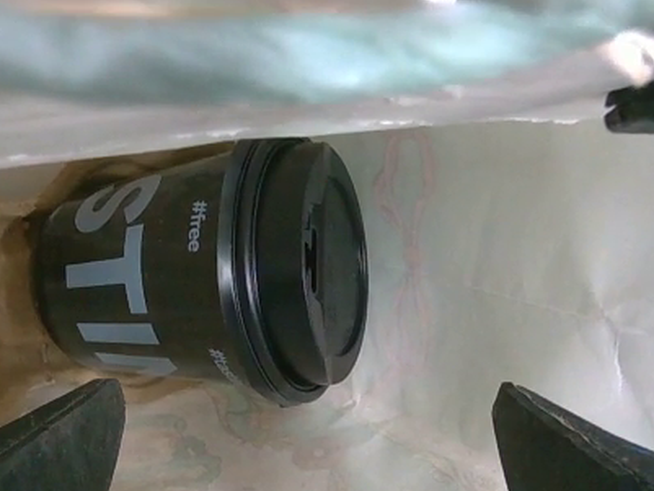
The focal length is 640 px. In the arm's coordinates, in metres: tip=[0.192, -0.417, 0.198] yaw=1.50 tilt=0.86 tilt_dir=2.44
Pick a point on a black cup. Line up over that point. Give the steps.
Black cup: at (214, 268)
Where the gripper would land: (237, 360)
Gap right in the image ~ -0.005 m
Gap up in the image ~ 0.026 m
Image right, in the arm's axes = (cos(yaw), sin(yaw)) = (cos(1.50), sin(1.50)) = (0.071, 0.997)
Image up, in the arm's axes = (-sin(yaw), cos(yaw)) = (-0.997, 0.071)
Move = gap right * image right + gap up * image up = -0.005 * (0.071, 0.997) + 0.026 * (-0.997, 0.071) = (-0.026, -0.003) m
Goal = tip + move = (0.192, -0.417) + (-0.026, -0.003) = (0.166, -0.420) m
Distance to move = sqrt((-0.026)**2 + (-0.003)**2) = 0.026 m
Lined up to begin with (within 0.02 m)? 0.026 >= 0.02, so no
